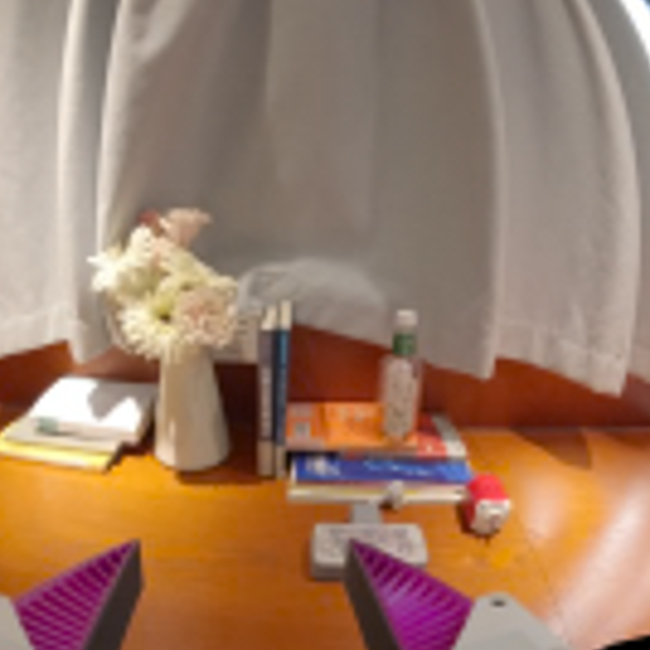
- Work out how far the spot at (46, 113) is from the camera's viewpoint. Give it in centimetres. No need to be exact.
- 58cm.
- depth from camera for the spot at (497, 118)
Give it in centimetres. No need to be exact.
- 54cm.
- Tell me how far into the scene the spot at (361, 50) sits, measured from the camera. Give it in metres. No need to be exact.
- 0.63m.
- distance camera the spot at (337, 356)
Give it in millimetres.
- 753mm.
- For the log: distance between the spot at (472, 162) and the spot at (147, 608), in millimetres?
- 726mm.
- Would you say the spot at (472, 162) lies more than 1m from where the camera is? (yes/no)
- No.
